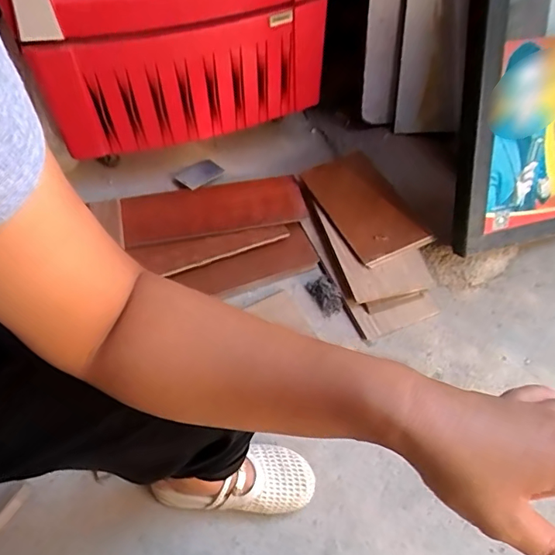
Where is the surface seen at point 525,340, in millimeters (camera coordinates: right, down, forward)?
(470, 120, 891)

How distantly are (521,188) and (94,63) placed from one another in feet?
2.683

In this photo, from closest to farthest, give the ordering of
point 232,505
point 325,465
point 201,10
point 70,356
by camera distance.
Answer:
1. point 70,356
2. point 232,505
3. point 325,465
4. point 201,10

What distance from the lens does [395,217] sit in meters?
1.035

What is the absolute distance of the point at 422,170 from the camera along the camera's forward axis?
1.067m

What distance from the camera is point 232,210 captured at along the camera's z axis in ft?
3.631

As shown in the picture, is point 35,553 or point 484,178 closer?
point 35,553

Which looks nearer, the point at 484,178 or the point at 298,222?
the point at 484,178

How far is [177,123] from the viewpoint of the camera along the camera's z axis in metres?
0.998

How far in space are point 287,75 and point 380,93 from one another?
0.259m

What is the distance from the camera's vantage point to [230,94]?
986mm

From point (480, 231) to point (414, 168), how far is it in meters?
0.221

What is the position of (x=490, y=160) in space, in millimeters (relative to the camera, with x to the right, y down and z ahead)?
(375, -206, 848)

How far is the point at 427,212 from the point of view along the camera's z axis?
1.012 meters

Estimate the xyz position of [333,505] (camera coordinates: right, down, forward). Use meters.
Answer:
(0.090, 0.362, 0.741)

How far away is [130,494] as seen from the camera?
2.440 ft

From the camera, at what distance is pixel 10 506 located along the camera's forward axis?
71.3 cm

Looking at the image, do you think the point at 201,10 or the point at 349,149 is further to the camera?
the point at 349,149

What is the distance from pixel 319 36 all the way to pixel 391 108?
0.277 m

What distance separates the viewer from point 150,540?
707 millimetres

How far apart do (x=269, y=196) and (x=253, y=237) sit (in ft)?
0.435

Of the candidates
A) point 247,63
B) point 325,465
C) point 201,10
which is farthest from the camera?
point 247,63

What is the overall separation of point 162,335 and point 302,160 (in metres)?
0.953
